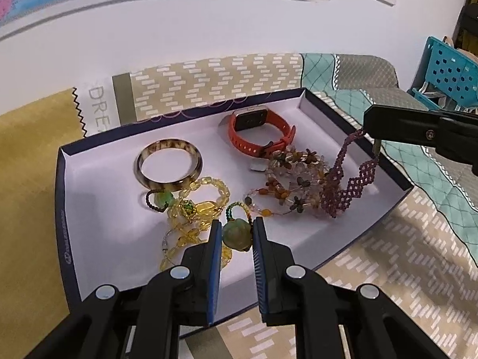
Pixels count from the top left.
- If this scene were split into depth-ordered layers for compositing, would the layer for the orange watch sit above the layer for the green bead pendant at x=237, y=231?
[A] yes
[B] no
- [B] no
- Which direction should the green bead pendant be pushed, away from the camera or toward the camera, so it ends up the same distance from the lens as the orange watch?
[A] away from the camera
[B] toward the camera
- [A] away from the camera
